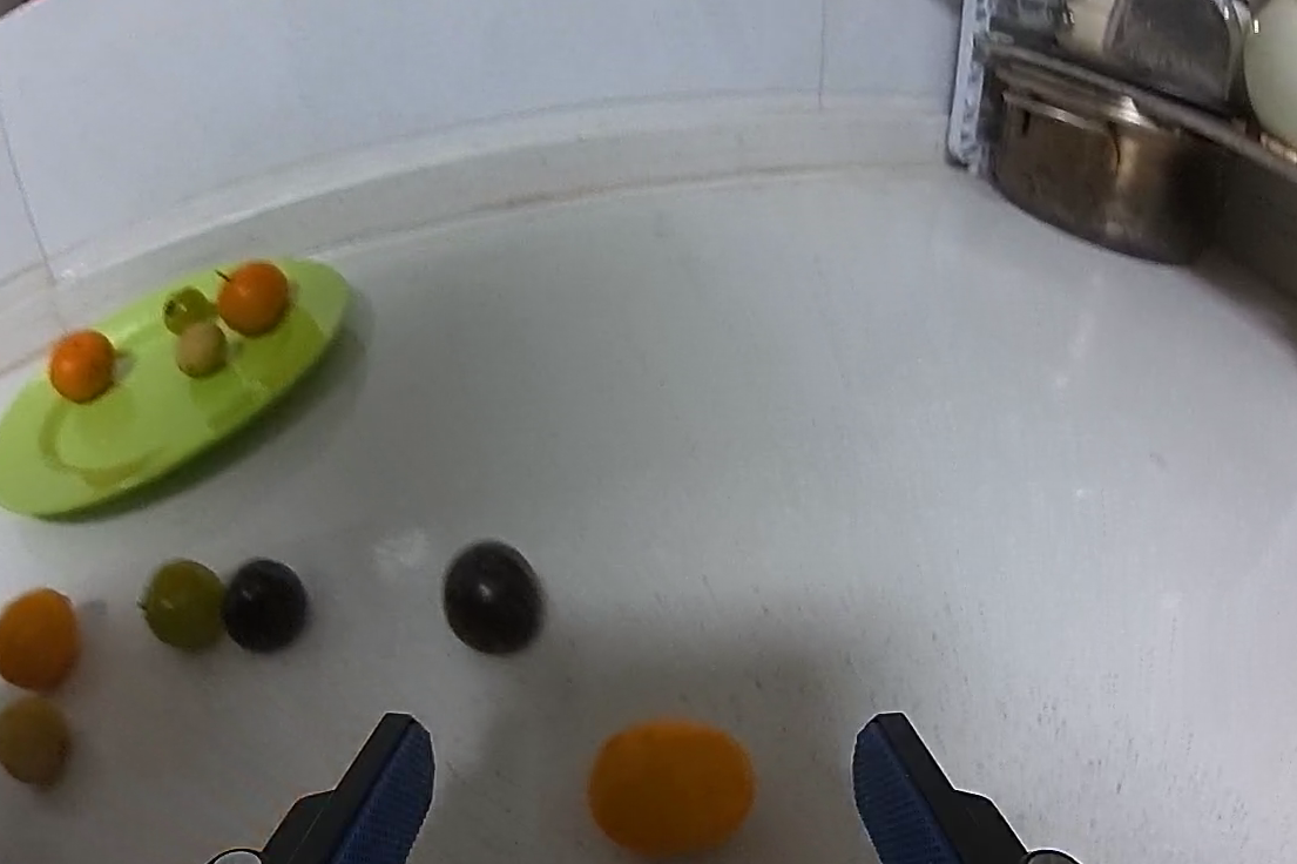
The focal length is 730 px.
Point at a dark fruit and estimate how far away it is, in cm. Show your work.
Pixel: (492, 589)
Opposite edges: (494, 541), (494, 654)
Apparent span = 654 - 541 = 113 px
Actual span ≈ 3.0 cm
Distance = focal length * actual span / apparent span = 730 * 3.0 / 113 = 19.4 cm
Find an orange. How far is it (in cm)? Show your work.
Pixel: (675, 785)
Opposite edges: (588, 802), (753, 771)
Apparent span = sqrt((753 - 588)^2 + (802 - 771)^2) = 168 px
Actual span ≈ 3.6 cm
Distance = focal length * actual span / apparent span = 730 * 3.6 / 168 = 15.6 cm
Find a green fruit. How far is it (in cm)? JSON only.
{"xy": [186, 595], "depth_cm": 18.7}
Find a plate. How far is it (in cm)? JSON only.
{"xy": [61, 457], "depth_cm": 27.0}
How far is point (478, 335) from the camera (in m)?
0.326
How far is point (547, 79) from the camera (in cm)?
41.2
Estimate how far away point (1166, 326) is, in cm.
33.7
